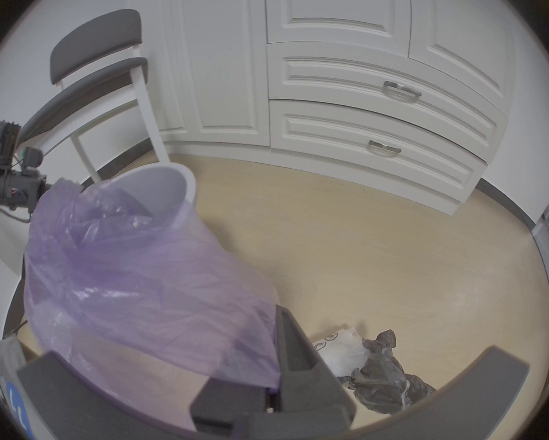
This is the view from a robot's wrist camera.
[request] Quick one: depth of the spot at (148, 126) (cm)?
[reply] 27.5
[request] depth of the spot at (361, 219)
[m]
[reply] 0.442
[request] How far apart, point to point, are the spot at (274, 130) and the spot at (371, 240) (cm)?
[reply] 48.7
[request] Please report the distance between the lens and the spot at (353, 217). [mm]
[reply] 450
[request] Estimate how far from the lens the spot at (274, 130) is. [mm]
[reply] 546
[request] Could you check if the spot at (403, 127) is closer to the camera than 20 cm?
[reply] no
